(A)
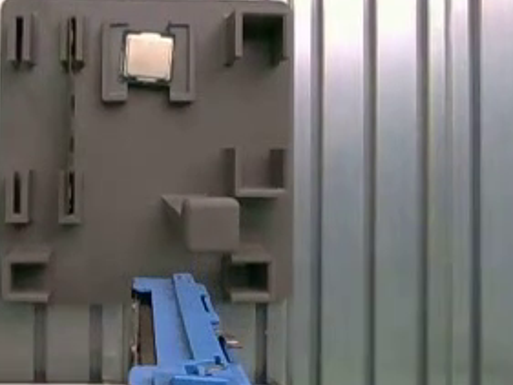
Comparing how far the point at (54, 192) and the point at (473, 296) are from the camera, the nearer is the point at (54, 192).
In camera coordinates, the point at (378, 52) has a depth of fifty-four centimetres.
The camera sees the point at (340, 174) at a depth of fifty-four centimetres.
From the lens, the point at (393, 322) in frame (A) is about fifty-six centimetres away.
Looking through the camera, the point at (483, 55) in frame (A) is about fifty-six centimetres away.
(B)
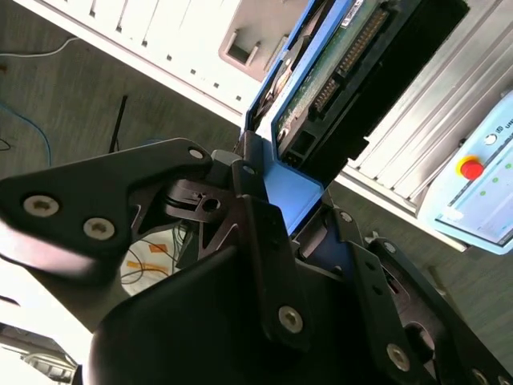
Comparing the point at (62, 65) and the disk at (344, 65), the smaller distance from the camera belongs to the disk at (344, 65).
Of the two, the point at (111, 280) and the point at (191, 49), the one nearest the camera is the point at (111, 280).
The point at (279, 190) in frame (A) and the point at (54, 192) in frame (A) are sixteen centimetres apart.
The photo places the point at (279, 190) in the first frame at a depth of forty-nine centimetres.
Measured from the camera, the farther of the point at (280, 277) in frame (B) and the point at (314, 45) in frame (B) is the point at (314, 45) in frame (B).
